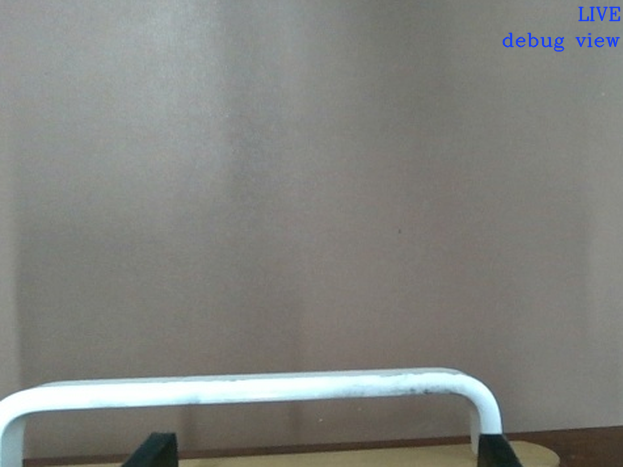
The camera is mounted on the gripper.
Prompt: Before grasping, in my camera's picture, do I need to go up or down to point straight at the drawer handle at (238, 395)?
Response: up

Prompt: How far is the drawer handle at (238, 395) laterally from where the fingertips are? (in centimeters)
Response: left: 3.0 cm

